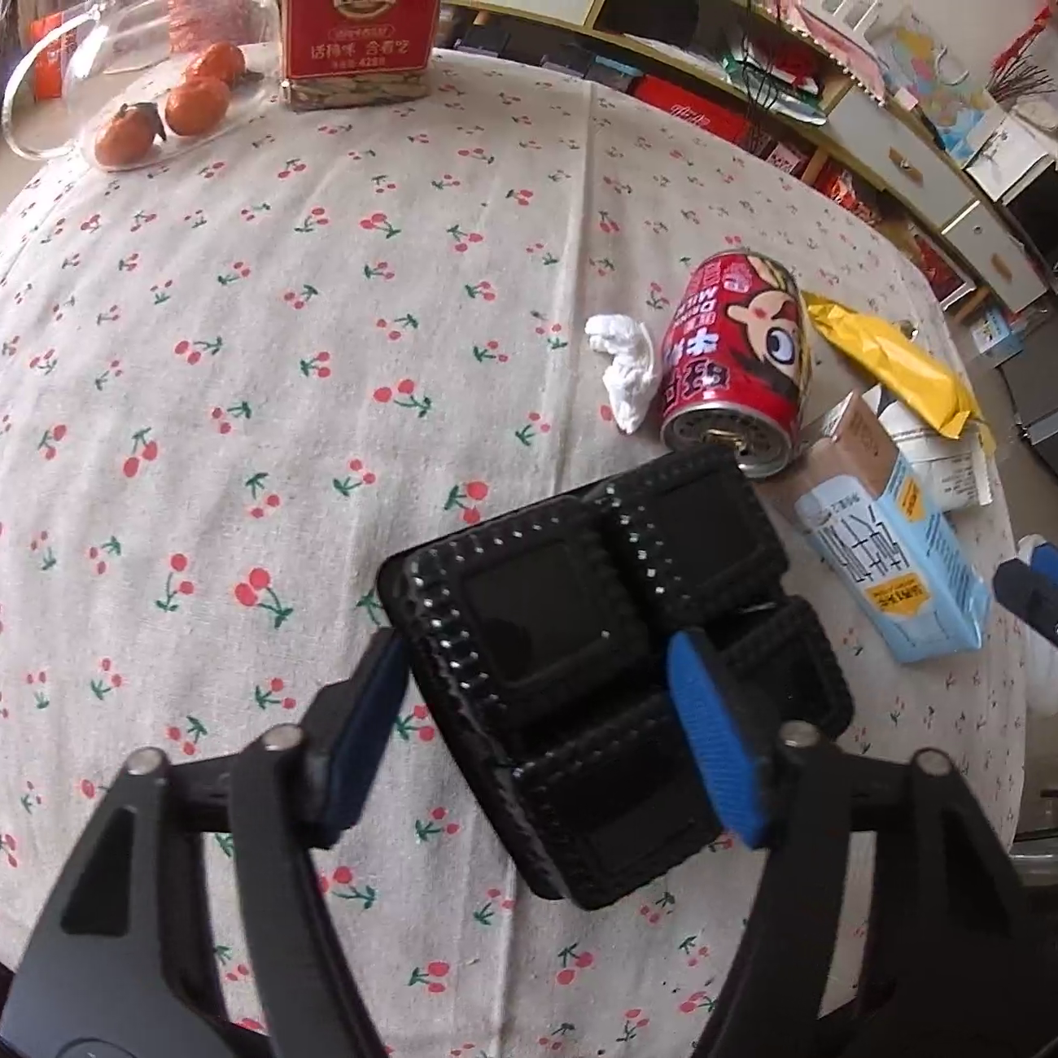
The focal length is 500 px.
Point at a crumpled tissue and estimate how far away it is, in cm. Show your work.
Pixel: (624, 367)
Opposite edges: (602, 378), (656, 360)
Span in pixels = √((656 − 602)² + (378 − 360)²) = 57 px
Actual span ≈ 1.9 cm
Depth = focal length × actual span / span in pixels = 500 × 1.9 / 57 = 16.7 cm
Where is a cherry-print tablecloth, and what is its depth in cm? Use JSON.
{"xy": [193, 424], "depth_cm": 13.4}
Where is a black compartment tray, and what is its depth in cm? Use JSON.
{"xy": [559, 619], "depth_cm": 10.8}
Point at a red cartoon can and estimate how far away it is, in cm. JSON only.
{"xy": [738, 359], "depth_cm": 15.3}
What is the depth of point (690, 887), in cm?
13.3
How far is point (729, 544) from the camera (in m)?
0.12
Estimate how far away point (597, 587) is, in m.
0.11
